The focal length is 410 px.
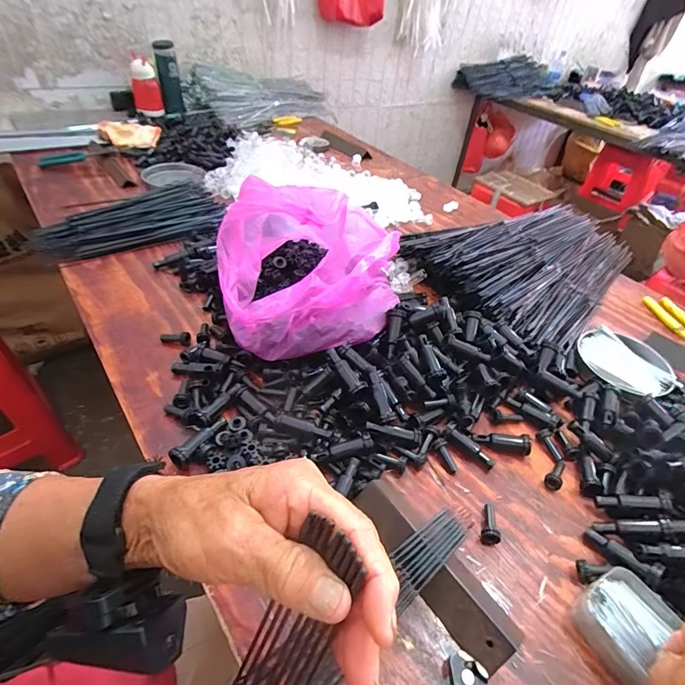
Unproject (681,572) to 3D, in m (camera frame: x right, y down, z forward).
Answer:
(0.311, 0.211, 0.359)

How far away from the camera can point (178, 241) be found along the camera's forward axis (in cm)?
74.3

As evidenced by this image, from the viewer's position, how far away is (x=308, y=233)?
0.67 meters

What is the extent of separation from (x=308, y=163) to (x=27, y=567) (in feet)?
3.45

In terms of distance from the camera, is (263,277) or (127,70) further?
(127,70)

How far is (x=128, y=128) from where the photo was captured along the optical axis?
3.414 ft

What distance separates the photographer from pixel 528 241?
78.7cm

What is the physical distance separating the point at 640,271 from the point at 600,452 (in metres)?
2.37

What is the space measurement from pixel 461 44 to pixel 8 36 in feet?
6.09

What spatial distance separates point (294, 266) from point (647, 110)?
222.1cm

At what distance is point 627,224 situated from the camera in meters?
2.35

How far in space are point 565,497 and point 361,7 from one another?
1896 millimetres

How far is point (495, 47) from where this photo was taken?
2161mm

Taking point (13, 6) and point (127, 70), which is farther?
point (127, 70)

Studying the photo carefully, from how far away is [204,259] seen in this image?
713 millimetres

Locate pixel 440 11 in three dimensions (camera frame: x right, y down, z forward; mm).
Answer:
(433, -1451, 1787)

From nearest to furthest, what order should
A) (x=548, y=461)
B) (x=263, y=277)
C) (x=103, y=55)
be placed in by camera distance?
1. (x=548, y=461)
2. (x=263, y=277)
3. (x=103, y=55)

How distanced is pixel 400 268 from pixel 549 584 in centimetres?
52.8

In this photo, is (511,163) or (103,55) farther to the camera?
(511,163)

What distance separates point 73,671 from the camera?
17.11 inches

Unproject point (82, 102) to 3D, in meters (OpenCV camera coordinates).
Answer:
(-0.775, -0.716, 1.268)

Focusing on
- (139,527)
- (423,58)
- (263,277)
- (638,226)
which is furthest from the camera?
(638,226)

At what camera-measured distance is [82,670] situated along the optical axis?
0.44 meters
